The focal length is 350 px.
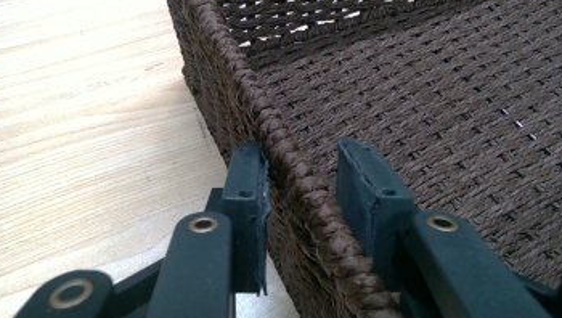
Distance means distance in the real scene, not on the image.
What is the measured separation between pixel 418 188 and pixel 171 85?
0.182 m

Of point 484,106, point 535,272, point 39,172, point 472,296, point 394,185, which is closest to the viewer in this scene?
point 472,296

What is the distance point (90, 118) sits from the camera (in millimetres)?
236

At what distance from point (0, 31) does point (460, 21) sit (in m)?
0.383

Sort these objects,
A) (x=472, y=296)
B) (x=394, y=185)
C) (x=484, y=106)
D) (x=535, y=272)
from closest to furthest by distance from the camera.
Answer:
(x=472, y=296) → (x=394, y=185) → (x=535, y=272) → (x=484, y=106)

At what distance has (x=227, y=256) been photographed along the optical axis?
6.1 centimetres

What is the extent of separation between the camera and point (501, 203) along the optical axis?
0.196 m

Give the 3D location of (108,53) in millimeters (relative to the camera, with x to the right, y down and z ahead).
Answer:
(-138, -84, 269)

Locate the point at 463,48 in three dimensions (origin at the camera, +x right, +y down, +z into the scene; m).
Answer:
(0.137, -0.083, 0.265)

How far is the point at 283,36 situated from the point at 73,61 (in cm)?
16.7

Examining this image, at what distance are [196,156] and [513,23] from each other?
0.882 feet

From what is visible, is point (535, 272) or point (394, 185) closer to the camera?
point (394, 185)

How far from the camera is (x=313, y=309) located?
11.6 cm

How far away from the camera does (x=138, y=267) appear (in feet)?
0.603

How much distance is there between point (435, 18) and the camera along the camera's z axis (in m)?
0.282

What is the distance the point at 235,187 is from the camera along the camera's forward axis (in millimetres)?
78

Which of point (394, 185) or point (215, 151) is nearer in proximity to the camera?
point (394, 185)

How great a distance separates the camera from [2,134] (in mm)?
226

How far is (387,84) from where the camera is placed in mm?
243

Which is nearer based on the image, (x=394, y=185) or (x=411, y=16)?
(x=394, y=185)

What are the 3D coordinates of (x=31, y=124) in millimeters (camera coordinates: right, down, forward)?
(-173, -24, 231)

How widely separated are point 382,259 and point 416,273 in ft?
0.038

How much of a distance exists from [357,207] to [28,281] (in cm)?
18.6
